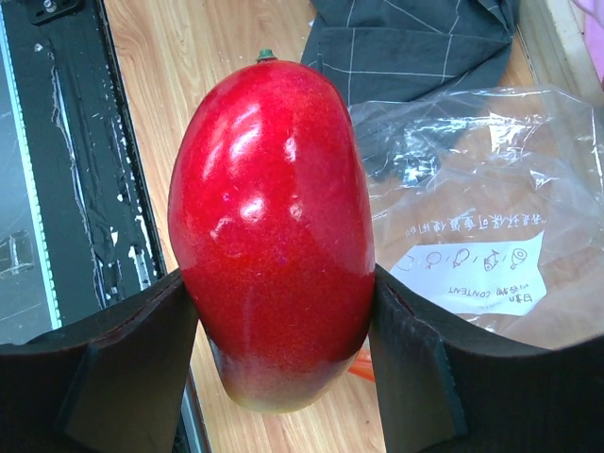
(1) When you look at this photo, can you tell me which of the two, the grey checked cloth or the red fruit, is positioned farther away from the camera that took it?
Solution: Comparing how far the grey checked cloth and the red fruit are from the camera, the farther is the grey checked cloth.
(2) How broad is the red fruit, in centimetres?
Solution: The red fruit measures 5.8 centimetres across.
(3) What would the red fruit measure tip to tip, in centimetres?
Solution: The longest visible dimension of the red fruit is 10.7 centimetres.
